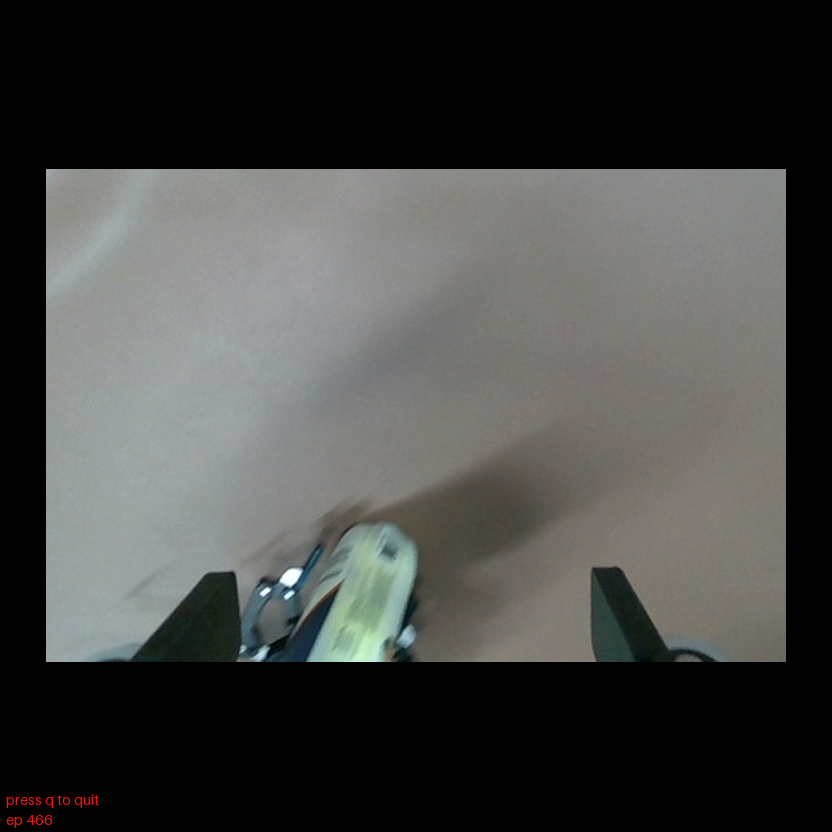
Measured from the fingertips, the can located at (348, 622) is 27.4 centimetres away.
